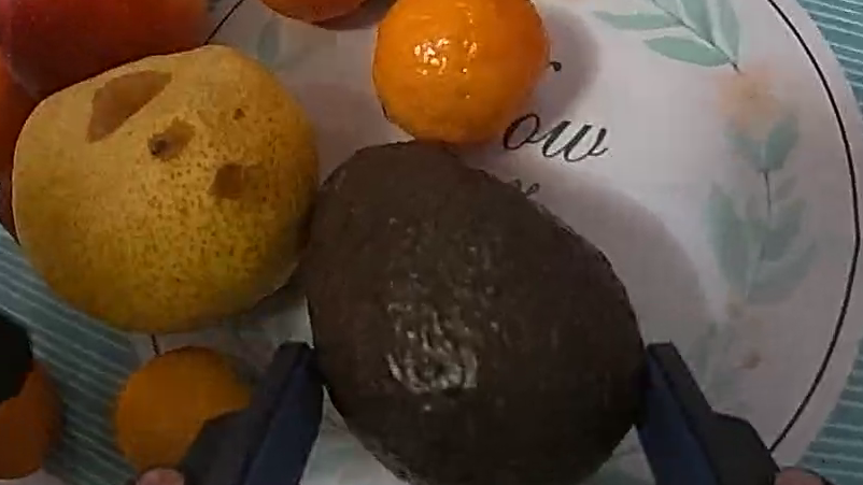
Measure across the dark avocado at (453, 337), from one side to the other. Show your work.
Actual size: about 5.3 cm
Opposite edges: (368, 451), (548, 212)
Size in the image = sqrt((548 - 368)^2 + (451 - 212)^2) = 299 px
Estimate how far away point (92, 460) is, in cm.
15.0
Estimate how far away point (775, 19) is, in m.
0.165
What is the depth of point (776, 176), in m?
0.152
